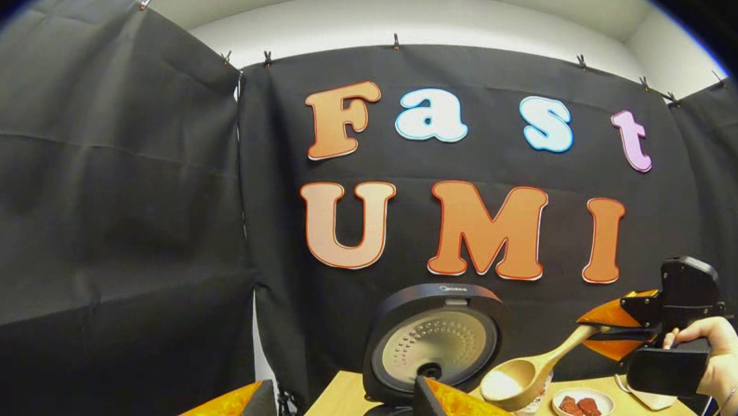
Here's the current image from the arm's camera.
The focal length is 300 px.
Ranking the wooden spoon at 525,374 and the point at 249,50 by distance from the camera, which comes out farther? The point at 249,50 is farther.
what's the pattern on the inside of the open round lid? it has lots of small dimples or dots arranged in rings.
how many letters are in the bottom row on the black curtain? there are three letters in the bottom row.
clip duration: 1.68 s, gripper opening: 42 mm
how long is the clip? 1.68 s
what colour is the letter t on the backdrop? pinkish purple
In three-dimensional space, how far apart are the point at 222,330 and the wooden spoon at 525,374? The distance is about 852 mm.
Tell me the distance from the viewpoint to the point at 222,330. The depth is 769 mm.
